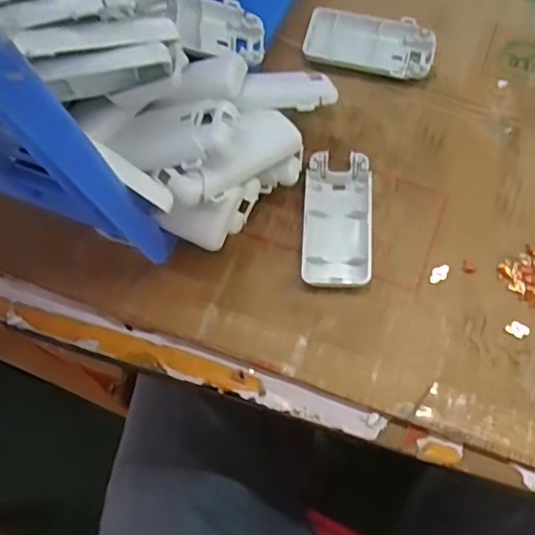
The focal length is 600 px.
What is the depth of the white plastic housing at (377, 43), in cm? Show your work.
Endpoints: (307, 29), (435, 55)
Real size: about 10.0 cm
Apparent size = sqrt((435 - 307)^2 + (55 - 29)^2) = 131 px
Distance = focal length * real size / apparent size = 600 * 10.0 / 131 = 45.8 cm
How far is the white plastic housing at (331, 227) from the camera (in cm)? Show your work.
Endpoints: (326, 150), (325, 287)
Real size: about 9.4 cm
Apparent size = sqrt((326 - 325)^2 + (287 - 150)^2) = 137 px
Distance = focal length * real size / apparent size = 600 * 9.4 / 137 = 41.2 cm
